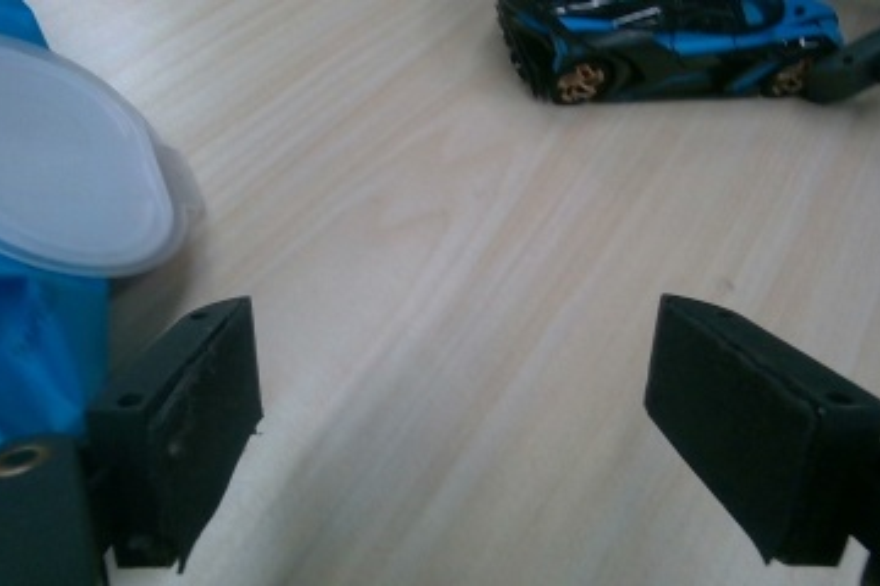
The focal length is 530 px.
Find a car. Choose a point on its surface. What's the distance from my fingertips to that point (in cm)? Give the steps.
Where the fingertips would meet: at (447, 328), depth ~ 11.4 cm
Car: at (597, 50), depth ~ 18.6 cm
Ahead = object depth - fingertip depth = 18.6 - 11.4 = 7.2 cm
Right of the fingertips ~ 5.9 cm
Down from the fingertips ~ -9.3 cm
Straight-line distance = sqrt(ahead**2 + right**2 + down**2) = sqrt(7.2**2 + 5.9**2 + (-9.3)**2) = 13.2 cm
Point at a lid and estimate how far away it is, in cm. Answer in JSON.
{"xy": [28, 152], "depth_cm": 13.7}
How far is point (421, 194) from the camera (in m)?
0.182
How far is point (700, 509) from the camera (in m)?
0.141
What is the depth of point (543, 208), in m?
0.183
